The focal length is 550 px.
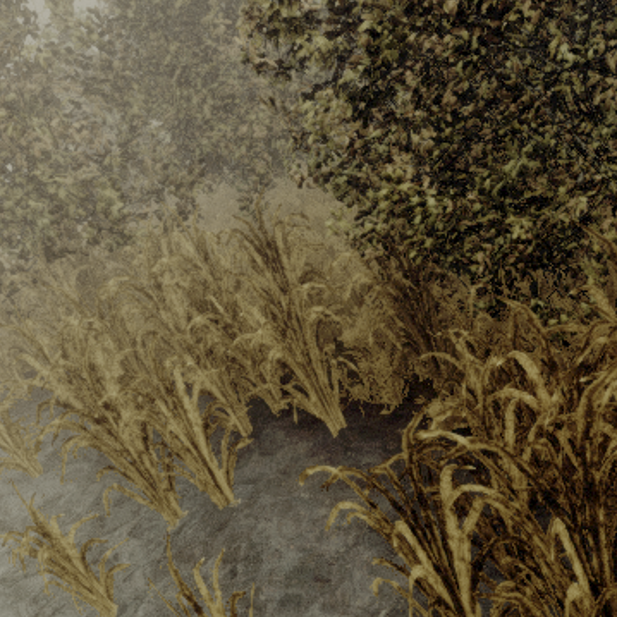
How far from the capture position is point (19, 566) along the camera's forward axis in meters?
5.26

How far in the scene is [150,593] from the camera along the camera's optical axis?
4394 mm

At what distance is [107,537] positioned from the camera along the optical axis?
5128mm

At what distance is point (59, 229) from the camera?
7937 mm

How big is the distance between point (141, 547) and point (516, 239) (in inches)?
155

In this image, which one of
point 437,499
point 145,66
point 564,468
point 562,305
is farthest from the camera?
point 145,66

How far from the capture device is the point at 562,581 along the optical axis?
2.21 metres

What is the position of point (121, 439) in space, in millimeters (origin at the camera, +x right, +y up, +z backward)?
(-1459, -1008, -4477)

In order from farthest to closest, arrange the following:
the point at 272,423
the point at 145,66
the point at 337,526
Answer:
the point at 145,66 > the point at 272,423 > the point at 337,526

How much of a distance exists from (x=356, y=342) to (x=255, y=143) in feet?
17.3

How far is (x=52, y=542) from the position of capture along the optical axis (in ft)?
13.1

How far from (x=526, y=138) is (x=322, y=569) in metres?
3.45

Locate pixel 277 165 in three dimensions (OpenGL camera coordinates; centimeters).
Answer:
(-61, 292, -1104)

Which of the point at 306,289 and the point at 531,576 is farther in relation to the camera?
the point at 306,289

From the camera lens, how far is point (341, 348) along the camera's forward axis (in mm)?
6207

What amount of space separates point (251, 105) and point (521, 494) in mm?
7892

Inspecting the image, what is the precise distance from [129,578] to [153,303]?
2.56m

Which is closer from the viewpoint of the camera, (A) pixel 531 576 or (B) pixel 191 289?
(A) pixel 531 576

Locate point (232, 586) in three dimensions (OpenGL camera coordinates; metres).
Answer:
(-0.53, -1.99, -4.14)

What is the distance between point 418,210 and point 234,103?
660 centimetres

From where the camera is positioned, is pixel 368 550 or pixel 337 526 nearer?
pixel 368 550

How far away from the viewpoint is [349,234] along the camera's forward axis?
183 inches

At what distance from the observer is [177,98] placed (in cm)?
810
